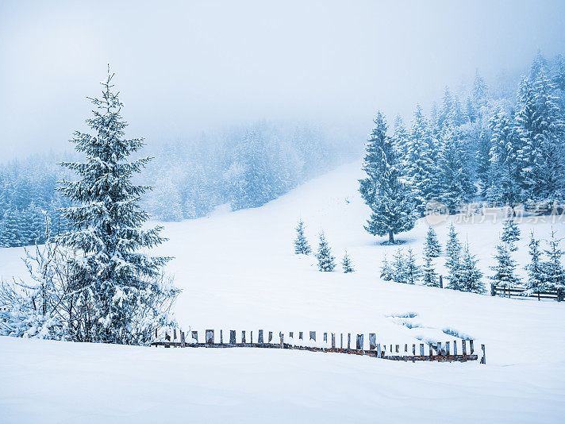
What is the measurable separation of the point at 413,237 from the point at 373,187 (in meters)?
8.34

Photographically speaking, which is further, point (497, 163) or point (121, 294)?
point (497, 163)

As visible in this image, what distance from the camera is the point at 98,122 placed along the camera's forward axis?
1003 cm

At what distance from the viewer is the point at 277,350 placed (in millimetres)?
7551

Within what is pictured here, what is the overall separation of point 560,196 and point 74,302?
147 feet

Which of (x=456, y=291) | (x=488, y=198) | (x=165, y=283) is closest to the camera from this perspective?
(x=165, y=283)

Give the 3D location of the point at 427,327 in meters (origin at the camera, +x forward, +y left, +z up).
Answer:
(12.60, -6.11, -4.87)

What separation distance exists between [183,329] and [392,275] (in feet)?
50.9

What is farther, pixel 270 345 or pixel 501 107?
pixel 501 107

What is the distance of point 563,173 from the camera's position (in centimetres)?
3475

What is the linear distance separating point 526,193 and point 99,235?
44376 millimetres

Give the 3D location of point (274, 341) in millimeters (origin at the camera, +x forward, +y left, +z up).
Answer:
(10290, 281, -4429)

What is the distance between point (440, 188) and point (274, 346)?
40519 mm

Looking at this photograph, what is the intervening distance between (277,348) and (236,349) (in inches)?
56.9

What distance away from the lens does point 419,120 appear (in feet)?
159

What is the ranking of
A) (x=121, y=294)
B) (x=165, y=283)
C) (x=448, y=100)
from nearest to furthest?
(x=121, y=294)
(x=165, y=283)
(x=448, y=100)

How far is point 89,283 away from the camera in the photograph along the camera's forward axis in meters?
8.79

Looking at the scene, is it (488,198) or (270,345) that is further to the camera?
(488,198)

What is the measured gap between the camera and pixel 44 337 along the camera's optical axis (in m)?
8.04

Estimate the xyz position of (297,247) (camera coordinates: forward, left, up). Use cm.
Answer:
(3433, -170, -405)

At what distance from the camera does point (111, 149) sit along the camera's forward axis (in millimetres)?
9947

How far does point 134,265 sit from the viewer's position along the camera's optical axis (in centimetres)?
927

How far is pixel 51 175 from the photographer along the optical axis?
79606mm
